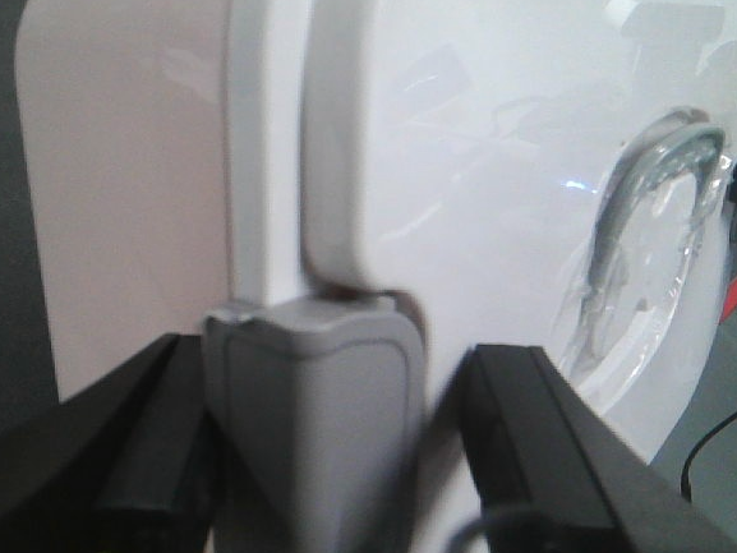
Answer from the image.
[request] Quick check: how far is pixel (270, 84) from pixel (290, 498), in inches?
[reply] 2.2 inches.
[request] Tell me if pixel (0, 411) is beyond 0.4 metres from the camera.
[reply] No.
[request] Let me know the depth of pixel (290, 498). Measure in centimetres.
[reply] 9.1 centimetres.
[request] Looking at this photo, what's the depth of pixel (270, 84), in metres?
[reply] 0.078 metres.
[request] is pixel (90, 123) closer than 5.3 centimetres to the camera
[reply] No.
